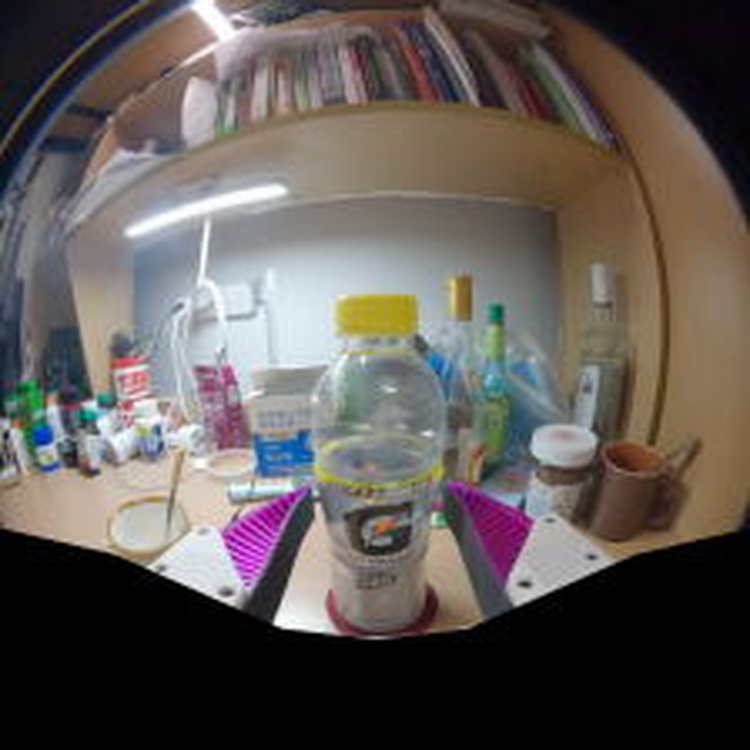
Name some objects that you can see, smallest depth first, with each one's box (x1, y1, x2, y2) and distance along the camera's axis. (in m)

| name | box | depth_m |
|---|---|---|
| clear plastic bottle | [311, 295, 445, 633] | 0.130 |
| jar with white lid | [526, 425, 596, 522] | 0.243 |
| clear glass liquor bottle | [573, 265, 633, 449] | 0.306 |
| bottle with gold cap | [442, 275, 485, 452] | 0.329 |
| green glass bottle | [482, 305, 509, 479] | 0.366 |

